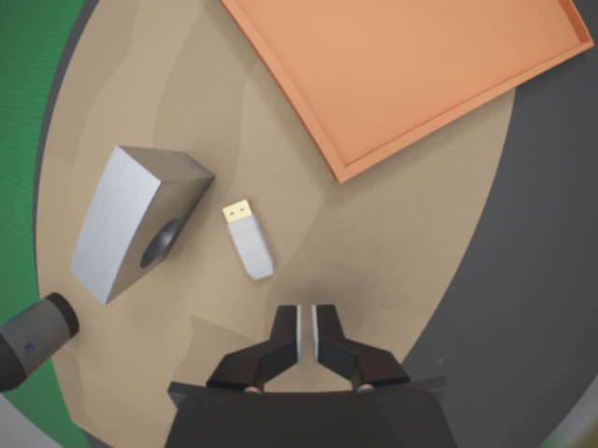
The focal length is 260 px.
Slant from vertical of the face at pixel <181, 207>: 0°
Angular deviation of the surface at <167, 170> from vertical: 0°
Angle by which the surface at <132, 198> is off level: 0°
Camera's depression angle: 78°
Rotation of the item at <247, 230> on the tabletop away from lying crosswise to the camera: 70°
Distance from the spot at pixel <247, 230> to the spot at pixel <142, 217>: 6 cm
